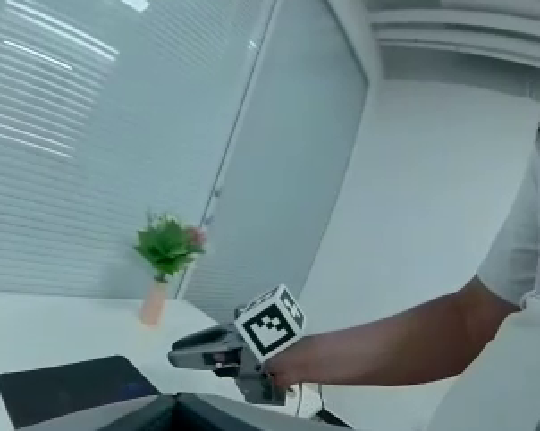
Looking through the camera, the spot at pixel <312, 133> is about 58.3in away.
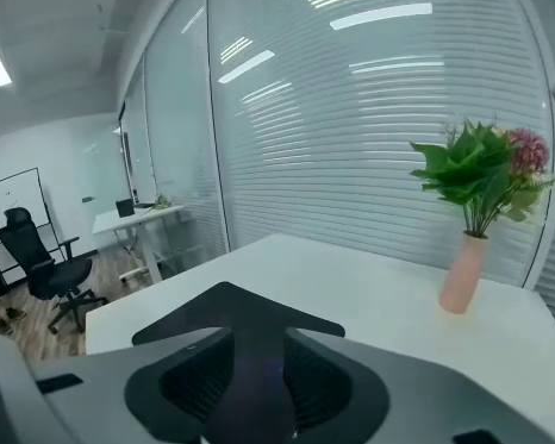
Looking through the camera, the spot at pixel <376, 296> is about 11.6in away.
